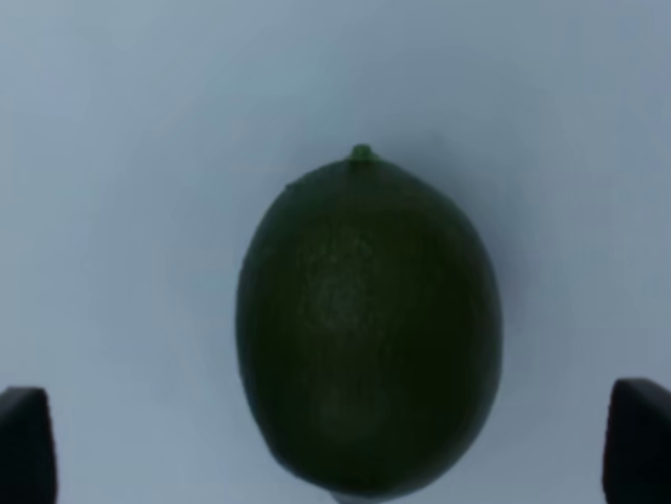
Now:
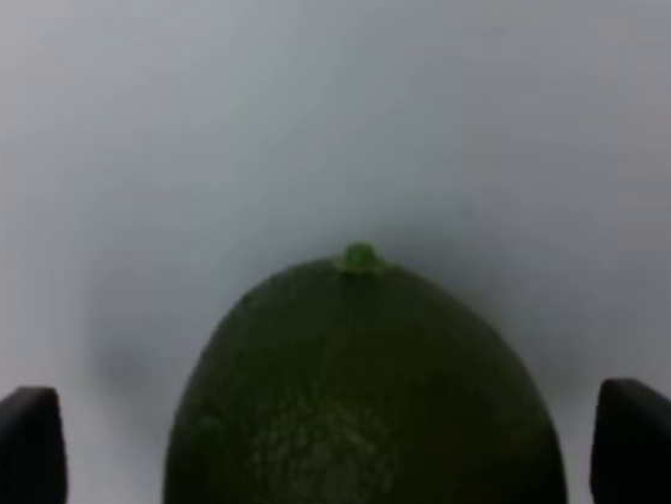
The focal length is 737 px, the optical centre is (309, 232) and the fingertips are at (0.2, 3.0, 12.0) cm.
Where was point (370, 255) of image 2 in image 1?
[369, 151]
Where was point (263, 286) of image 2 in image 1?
[300, 177]
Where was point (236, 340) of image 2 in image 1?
[283, 203]
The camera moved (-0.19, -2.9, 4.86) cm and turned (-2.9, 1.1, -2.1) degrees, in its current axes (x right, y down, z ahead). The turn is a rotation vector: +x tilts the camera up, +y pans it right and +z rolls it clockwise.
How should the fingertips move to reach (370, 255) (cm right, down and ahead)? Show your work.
Same point in image 1: (369, 151)
Lens distortion: small
With the camera's turn undone = (369, 151) rotated by (2.9, -1.1, 2.1) degrees = (359, 115)
Parallax in y = 115 − 255 = -140 px
Pixels from centre = 115 − 232 = -117 px
Depth = (focal length × move down − pixels from centre × move ahead) / parallax = (737 × (-2.9) − (-117) × 4.86) / (-140) = (-2137.3 − (-568.62)) / (-140) = -1568.68 / (-140) = 11.2 cm
Right of the camera = (x − centre x) × depth / focal length = (370 − 309) × 11.2 / 737 = 0.9 cm
Down from the camera = (y − centre y) × depth / focal length = (255 − 232) × 11.2 / 737 = 0.3 cm
Offset = (right, down, depth) − fingertips = (0.9, 0.3, 11.2) − (0.2, 3.0, 12.0) = (0.7, -2.7, -0.8) cm
If I closed now, would that point be between the fingertips? no
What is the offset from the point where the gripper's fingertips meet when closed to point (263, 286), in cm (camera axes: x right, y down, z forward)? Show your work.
Same point in image 1: (300, 177)
Lens distortion: small
With the camera's turn undone = (300, 177) rotated by (2.9, -1.1, 2.1) degrees = (288, 139)
Parallax in y = 139 − 286 = -147 px
Pixels from centre = 139 − 232 = -93 px
Depth = (focal length × move down − pixels from centre × move ahead) / parallax = (737 × (-2.9) − (-93) × 4.86) / (-147) = (-2137.3 − (-451.98)) / (-147) = -1685.32 / (-147) = 11.5 cm
Right of the camera = (x − centre x) × depth / focal length = (263 − 309) × 11.5 / 737 = -0.7 cm
Down from the camera = (y − centre y) × depth / focal length = (286 − 232) × 11.5 / 737 = 0.8 cm
Offset = (right, down, depth) − fingertips = (-0.7, 0.8, 11.5) − (0.2, 3.0, 12.0) = (-0.9, -2.2, -0.5) cm
If I closed now, would that point be between the fingertips? no
